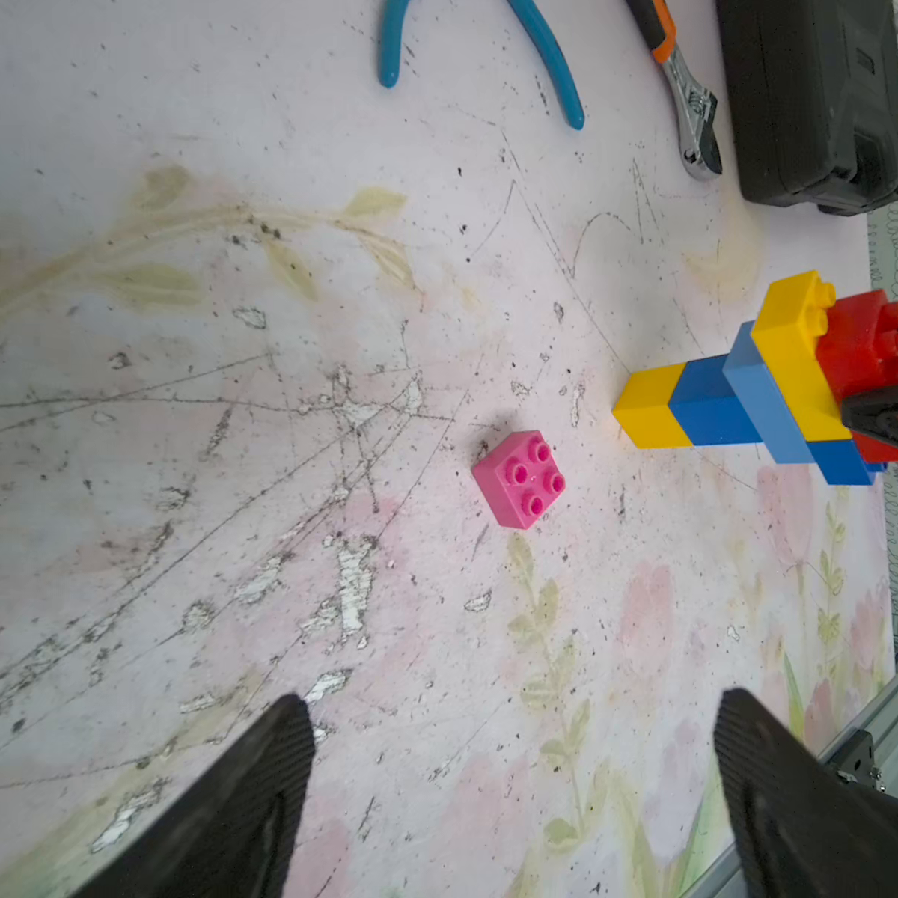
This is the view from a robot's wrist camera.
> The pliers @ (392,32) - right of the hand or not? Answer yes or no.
No
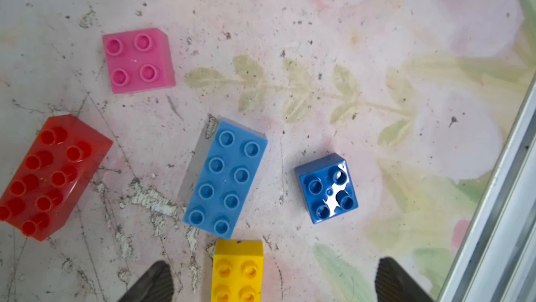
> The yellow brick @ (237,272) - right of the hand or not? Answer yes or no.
No
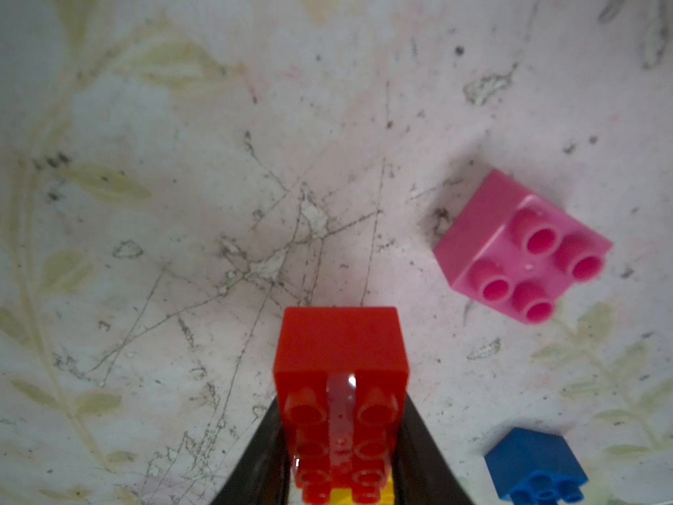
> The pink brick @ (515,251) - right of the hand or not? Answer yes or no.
Yes
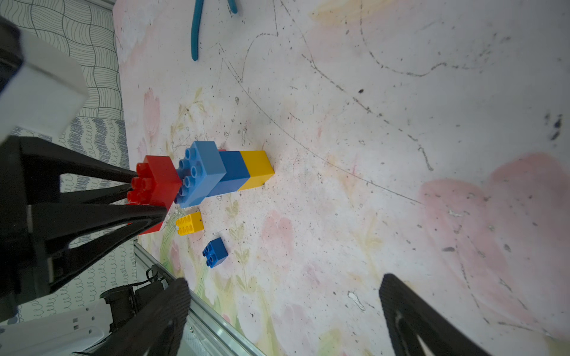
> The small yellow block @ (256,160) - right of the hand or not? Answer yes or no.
No
